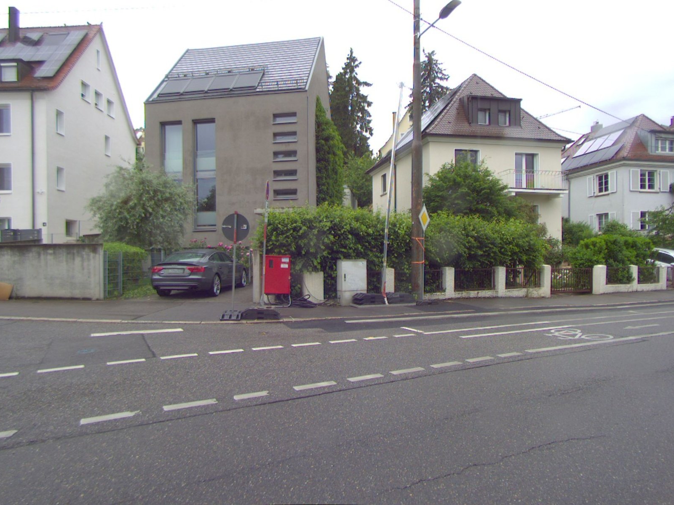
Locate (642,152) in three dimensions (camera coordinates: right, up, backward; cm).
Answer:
(2304, 728, -3258)

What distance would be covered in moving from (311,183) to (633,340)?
47.9ft

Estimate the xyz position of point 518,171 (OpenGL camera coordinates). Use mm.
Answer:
(10328, 4425, -24193)

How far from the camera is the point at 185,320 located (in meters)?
8.31

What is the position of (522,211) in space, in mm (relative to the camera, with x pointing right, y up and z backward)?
(8730, 1873, -20093)

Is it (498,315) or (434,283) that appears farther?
(434,283)

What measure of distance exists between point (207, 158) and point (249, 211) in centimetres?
326

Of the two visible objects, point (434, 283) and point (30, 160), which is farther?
point (30, 160)

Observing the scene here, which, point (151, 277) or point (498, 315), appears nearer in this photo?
point (498, 315)

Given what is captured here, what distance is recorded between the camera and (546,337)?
25.1ft

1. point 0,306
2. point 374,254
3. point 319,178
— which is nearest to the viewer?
point 0,306

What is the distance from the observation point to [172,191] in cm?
1474

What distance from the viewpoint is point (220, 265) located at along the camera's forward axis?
472 inches

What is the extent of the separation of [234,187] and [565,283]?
1670 cm

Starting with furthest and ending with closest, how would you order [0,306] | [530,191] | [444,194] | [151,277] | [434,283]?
[530,191], [444,194], [434,283], [151,277], [0,306]

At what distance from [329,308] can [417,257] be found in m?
3.16

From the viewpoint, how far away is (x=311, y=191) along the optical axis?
19.9 m

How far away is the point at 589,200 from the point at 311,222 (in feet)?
104

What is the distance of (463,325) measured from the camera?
878 cm

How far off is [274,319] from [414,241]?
223 inches

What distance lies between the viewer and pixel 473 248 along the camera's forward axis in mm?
14198

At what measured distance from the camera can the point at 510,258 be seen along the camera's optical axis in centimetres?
1580

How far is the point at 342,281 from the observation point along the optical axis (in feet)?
37.3
